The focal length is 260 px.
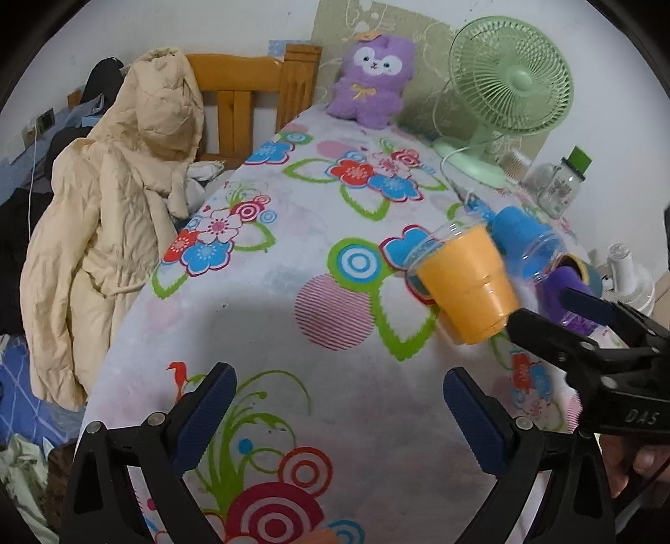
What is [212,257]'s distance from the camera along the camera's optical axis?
0.187 meters

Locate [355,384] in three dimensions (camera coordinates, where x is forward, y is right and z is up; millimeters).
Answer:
(156, 11, -58)

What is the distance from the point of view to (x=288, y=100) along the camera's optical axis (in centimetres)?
44.0

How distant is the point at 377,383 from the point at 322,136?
1.206 feet

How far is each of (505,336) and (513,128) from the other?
0.350 metres

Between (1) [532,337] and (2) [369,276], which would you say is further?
(2) [369,276]

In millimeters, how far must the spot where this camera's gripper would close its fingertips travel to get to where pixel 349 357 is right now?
36

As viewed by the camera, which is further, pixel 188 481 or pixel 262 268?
pixel 262 268

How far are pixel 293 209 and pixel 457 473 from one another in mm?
259

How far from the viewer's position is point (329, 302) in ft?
0.608

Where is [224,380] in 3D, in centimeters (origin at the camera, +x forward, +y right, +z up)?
(9.9, -4.9, -3.8)

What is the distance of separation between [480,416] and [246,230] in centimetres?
21.2

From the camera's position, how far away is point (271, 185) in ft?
0.830

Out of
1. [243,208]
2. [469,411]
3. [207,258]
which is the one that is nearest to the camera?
[469,411]

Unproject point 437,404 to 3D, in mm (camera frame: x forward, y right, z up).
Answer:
(156, 69, -77)

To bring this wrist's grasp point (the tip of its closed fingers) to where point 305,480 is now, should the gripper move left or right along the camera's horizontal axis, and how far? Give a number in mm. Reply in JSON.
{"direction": "left", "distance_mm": 18}

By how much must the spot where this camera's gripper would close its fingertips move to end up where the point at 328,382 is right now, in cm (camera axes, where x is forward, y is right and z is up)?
(2.2, -0.5, -2.1)

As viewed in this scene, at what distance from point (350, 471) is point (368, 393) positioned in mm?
51

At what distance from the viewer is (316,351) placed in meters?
0.163

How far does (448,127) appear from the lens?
1.540ft

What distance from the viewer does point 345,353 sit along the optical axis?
0.166 metres

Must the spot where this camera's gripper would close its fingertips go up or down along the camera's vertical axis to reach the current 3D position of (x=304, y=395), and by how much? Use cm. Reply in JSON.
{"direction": "down", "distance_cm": 2.7}

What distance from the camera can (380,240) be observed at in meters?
0.235

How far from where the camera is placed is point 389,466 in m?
0.128

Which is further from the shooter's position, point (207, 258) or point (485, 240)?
point (207, 258)

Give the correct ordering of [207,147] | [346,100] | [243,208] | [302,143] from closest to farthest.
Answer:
[243,208] → [302,143] → [346,100] → [207,147]

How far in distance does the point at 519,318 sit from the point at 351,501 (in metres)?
0.137
